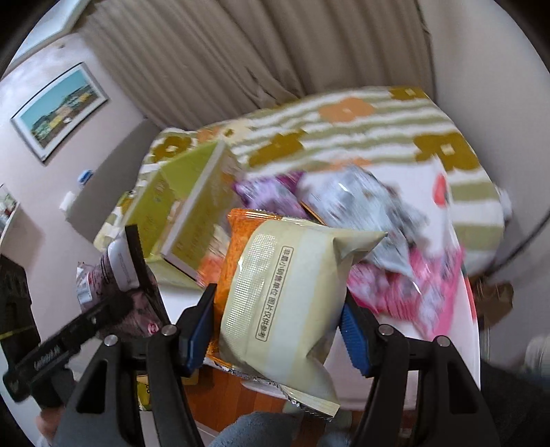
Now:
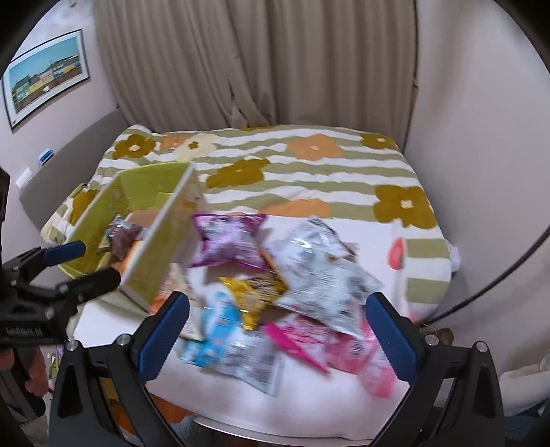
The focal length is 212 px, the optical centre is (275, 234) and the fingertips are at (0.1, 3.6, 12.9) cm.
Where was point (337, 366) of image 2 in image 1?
[390, 313]
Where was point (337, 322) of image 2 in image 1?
[384, 258]
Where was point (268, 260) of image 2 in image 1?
[310, 211]
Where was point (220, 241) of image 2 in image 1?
[260, 201]
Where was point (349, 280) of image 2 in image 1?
[391, 212]
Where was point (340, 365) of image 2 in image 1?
[393, 311]
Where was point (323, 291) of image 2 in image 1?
[366, 227]
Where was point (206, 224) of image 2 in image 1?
[246, 189]
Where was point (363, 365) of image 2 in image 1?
[417, 307]
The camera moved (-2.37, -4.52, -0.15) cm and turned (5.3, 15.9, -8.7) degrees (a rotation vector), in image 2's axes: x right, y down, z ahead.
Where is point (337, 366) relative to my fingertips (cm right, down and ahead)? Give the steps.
In image 1: (390, 313)
Lens distortion: too large to triangulate
Depth by eye ≈ 23.1 cm
Right of the camera ≈ 8.2 cm
Down from the camera ≈ 17.4 cm
From the fingertips = (right, down, depth) - fingertips = (8.2, 17.4, 23.1) - (0.1, 3.6, 12.9) = (8.1, 13.8, 10.2) cm
Between the fingers? no
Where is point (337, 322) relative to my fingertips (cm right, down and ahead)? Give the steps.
In image 1: (384, 258)
Lens distortion: too large to triangulate
Depth by eye ≈ 22.0 cm
Right of the camera ≈ 7.1 cm
Down from the camera ≈ 10.0 cm
From the fingertips = (right, down, depth) - fingertips = (7.1, 10.0, 22.0) - (0.1, 3.6, 12.9) = (7.0, 6.4, 9.1) cm
Between the fingers? no
